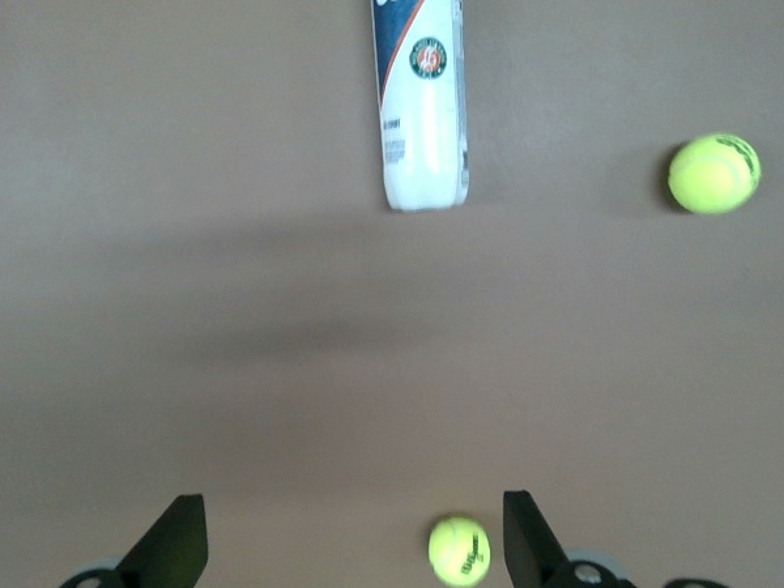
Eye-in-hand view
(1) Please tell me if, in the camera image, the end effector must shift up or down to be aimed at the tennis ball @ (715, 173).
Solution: up
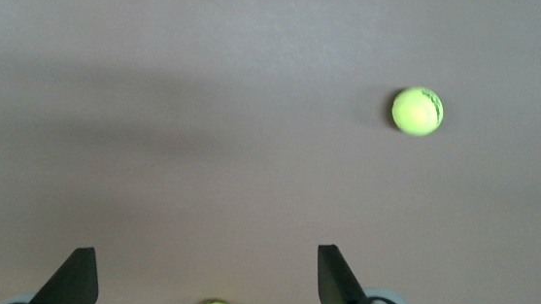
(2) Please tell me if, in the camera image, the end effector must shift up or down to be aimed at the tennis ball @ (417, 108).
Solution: up
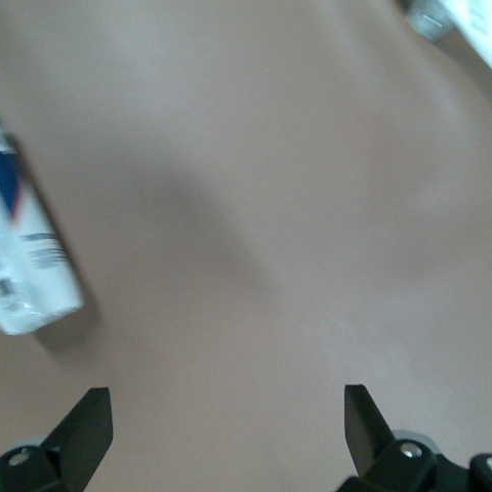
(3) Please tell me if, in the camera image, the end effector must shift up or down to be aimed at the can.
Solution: up
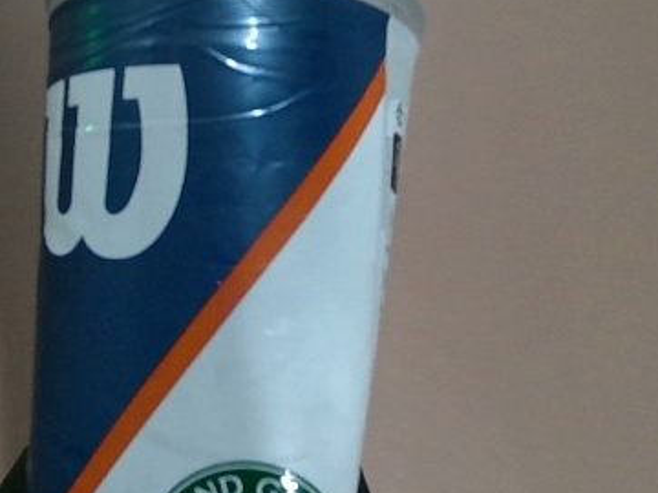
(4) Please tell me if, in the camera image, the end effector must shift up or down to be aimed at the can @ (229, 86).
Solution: up
